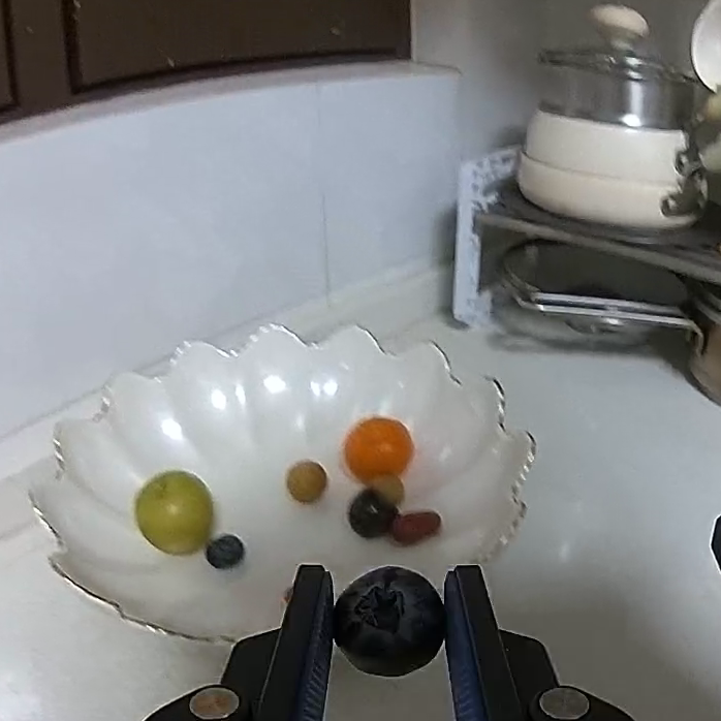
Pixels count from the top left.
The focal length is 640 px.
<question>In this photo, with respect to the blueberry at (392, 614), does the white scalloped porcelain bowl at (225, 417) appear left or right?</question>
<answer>left</answer>
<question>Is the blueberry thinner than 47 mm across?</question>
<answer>yes</answer>
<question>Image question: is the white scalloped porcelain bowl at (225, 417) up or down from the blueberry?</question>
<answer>up</answer>
